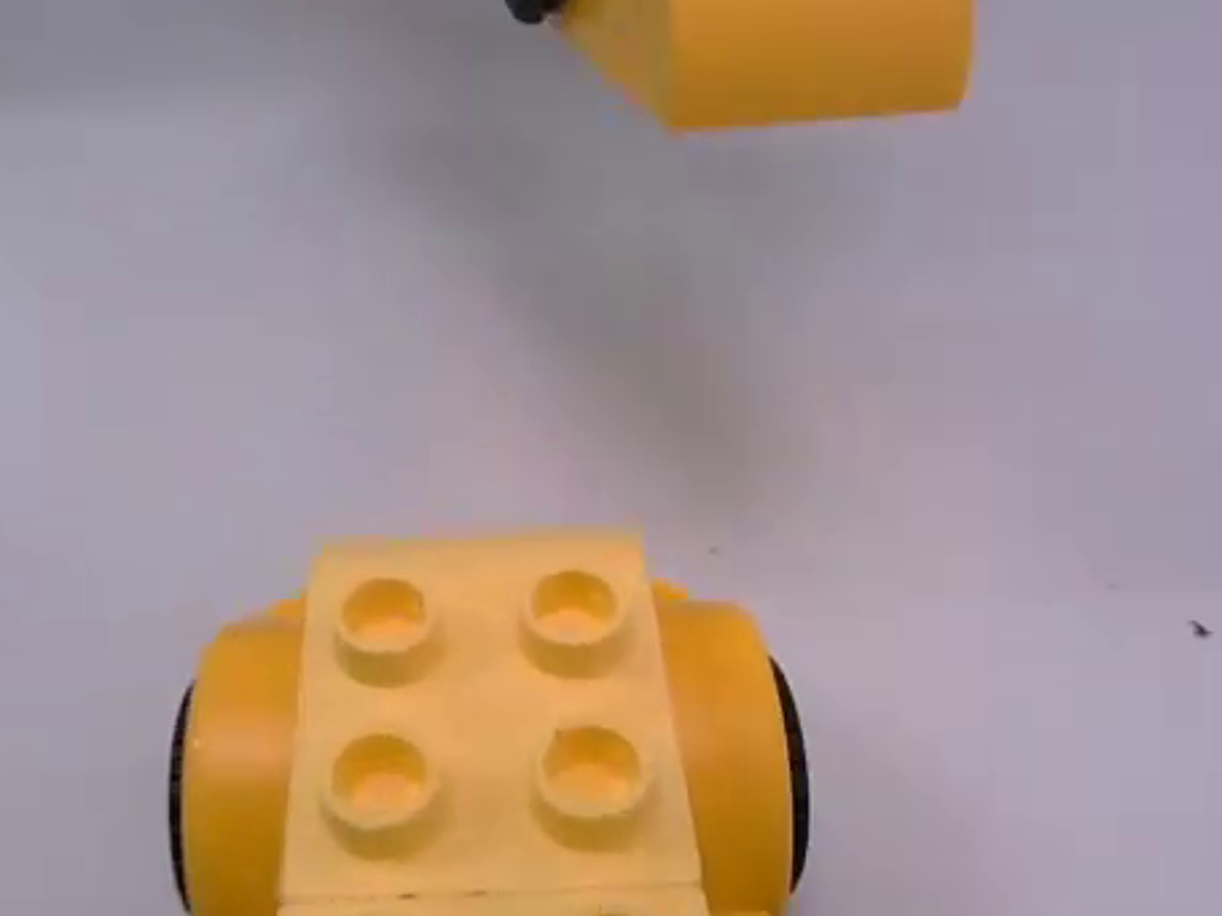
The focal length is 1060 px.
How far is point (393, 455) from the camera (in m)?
0.168
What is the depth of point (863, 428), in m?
0.170
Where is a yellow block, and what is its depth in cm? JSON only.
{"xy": [707, 36], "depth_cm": 10.3}
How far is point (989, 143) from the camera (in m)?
0.231
